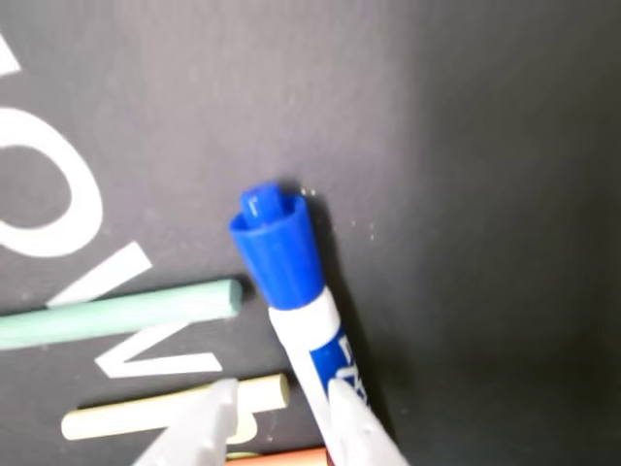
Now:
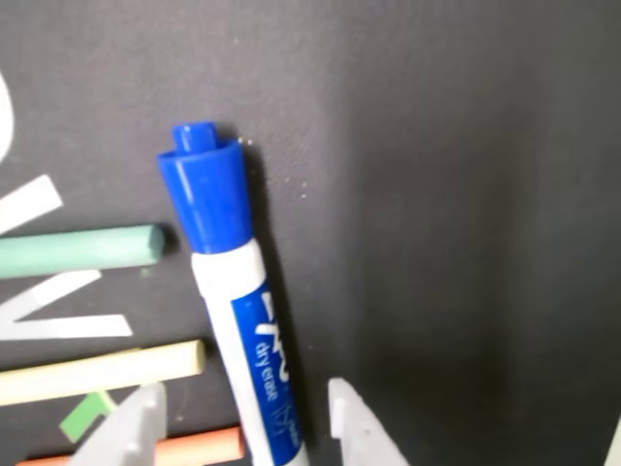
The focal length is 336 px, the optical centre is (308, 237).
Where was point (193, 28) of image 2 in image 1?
[250, 94]
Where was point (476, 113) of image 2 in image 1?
[567, 129]
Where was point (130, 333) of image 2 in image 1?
[220, 368]
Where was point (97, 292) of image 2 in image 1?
[188, 336]
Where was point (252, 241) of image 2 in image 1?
[325, 291]
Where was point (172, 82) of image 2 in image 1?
[235, 148]
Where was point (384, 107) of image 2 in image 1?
[455, 138]
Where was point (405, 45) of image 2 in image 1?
[475, 70]
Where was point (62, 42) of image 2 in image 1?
[133, 126]
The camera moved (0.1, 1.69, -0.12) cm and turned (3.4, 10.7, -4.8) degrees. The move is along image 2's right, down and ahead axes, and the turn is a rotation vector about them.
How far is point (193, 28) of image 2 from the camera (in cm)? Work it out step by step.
In image 1: (250, 94)
Lens distortion: small
Without the rotation = (250, 94) rotated by (-3.4, -10.7, 4.8) degrees = (197, 104)
Disparity in y = 104 − 28 = 76 px
Pixels from centre = 104 − 237 = -133 px
Depth = (focal length × move down − pixels from centre × move ahead) ÷ disparity = (336 × 1.69 − (-133) × (-0.12)) ÷ 76 = (567.84 − 15.96) ÷ 76 = 551.88 ÷ 76 = 7.3 cm
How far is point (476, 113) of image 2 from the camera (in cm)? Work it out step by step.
In image 1: (567, 129)
Lens distortion: small
Without the rotation = (567, 129) rotated by (-3.4, -10.7, 4.8) degrees = (482, 178)
Disparity in y = 178 − 113 = 65 px
Pixels from centre = 178 − 237 = -59 px
Depth = (focal length × move down − pixels from centre × move ahead) ÷ disparity = (336 × 1.69 − (-59) × (-0.12)) ÷ 65 = (567.84 − 7.08) ÷ 65 = 560.76 ÷ 65 = 8.6 cm
